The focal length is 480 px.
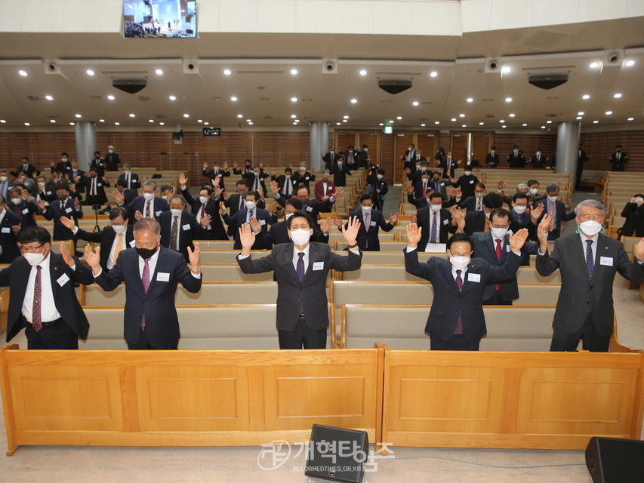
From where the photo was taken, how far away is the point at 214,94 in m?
14.2

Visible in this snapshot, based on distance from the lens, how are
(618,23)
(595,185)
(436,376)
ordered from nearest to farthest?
(436,376) < (618,23) < (595,185)

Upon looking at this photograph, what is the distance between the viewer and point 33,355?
316 cm

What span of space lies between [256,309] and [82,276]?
155 cm

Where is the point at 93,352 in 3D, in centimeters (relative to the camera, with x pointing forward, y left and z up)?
(317, 154, -75)

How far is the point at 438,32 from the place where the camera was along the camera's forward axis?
34.2 ft

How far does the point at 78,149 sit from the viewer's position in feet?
62.6

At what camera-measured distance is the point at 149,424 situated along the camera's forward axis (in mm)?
3273

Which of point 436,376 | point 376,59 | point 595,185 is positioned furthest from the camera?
point 595,185

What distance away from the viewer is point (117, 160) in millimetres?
17589

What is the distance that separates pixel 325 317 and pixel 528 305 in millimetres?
2484

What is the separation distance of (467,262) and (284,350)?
1.46 m

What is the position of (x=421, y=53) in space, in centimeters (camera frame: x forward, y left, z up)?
(1141, -238, 450)

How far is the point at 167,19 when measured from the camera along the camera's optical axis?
1015 centimetres

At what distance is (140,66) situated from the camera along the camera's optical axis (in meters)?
12.0

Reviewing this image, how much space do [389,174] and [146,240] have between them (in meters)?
19.9

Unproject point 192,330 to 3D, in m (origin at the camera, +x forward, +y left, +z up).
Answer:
(4.47, 1.22, -0.84)

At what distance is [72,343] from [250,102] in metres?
13.0

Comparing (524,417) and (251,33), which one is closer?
(524,417)

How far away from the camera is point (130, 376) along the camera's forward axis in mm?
3207

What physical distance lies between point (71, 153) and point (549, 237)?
70.0 feet
